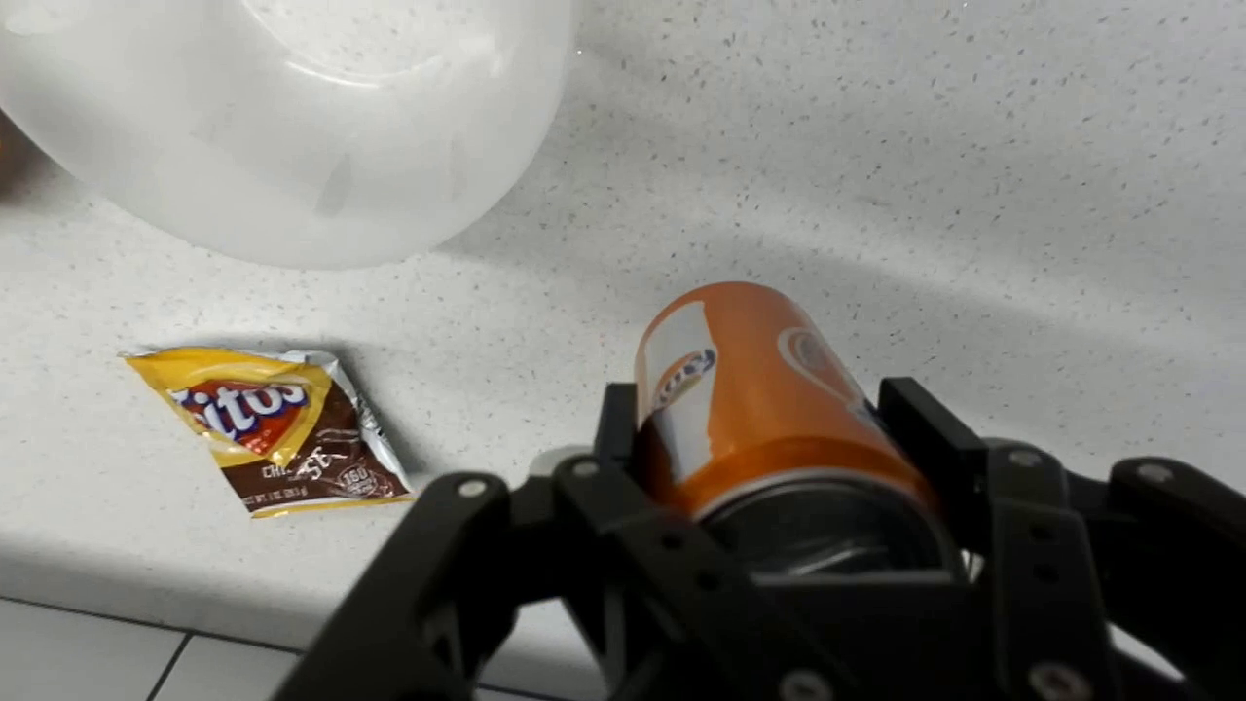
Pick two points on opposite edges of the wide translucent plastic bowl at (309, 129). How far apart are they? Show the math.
Actual span ≈ 17.7 cm
Opposite edges: (27, 133), (544, 133)
Apparent span = 544 − 27 = 517 px
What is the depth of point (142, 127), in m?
0.27
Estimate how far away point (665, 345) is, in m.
0.18
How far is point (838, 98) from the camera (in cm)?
30.4
